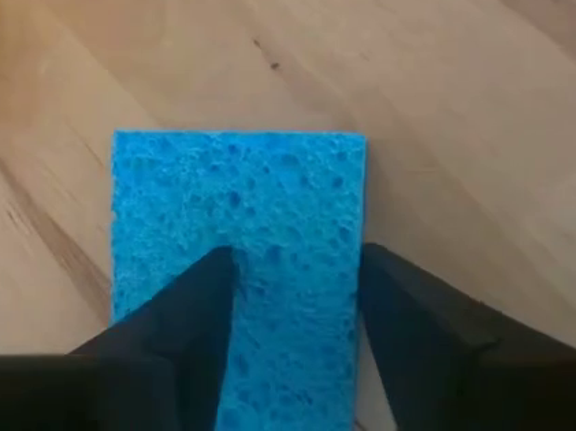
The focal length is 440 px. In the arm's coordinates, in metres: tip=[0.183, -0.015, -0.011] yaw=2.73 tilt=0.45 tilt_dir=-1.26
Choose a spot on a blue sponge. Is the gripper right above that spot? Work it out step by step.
Blue sponge: at (259, 192)
Spot straight below the gripper: (300, 262)
Error right in the image ≈ -0.009 m
Error up in the image ≈ 0.017 m
Image right, in the arm's axes = (cos(yaw), sin(yaw)) = (cos(2.73), sin(2.73)) = (-0.916, 0.400)
Image up, in the arm's axes = (-sin(yaw), cos(yaw)) = (-0.400, -0.916)
Move = error right × image right + error up × image up = -0.009 × (-0.916, 0.400) + 0.017 × (-0.400, -0.916) = (0.001, -0.019) m
Goal = tip + move = (0.183, -0.015) + (0.001, -0.019) = (0.184, -0.034) m
Distance to move = √(0.001² + (-0.019)²) = 0.019 m
Lined up (within 0.02 m)? 0.019 < 0.02, so yes
